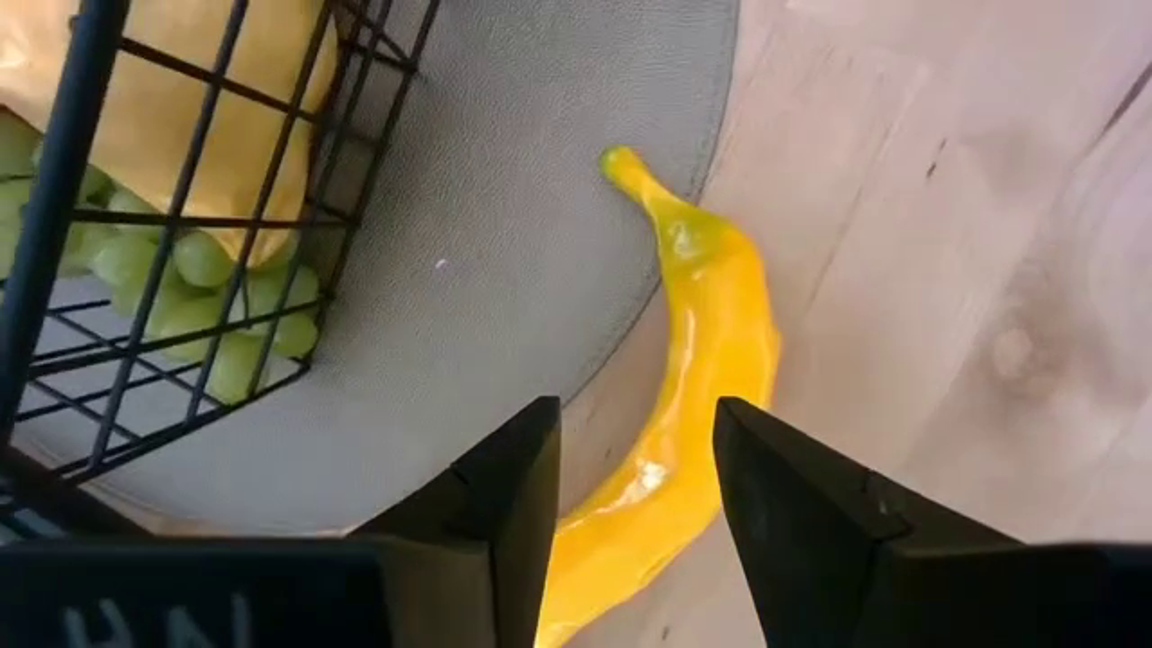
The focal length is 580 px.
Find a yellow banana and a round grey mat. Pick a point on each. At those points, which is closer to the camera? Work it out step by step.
Yellow banana: pixel (693, 342), depth ≈ 16.2 cm
Round grey mat: pixel (488, 236), depth ≈ 19.9 cm
Compare the depths: 16.2 < 19.9
Closer to the camera: yellow banana
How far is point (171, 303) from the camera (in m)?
0.17
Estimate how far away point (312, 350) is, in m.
0.21
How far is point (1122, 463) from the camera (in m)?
0.17
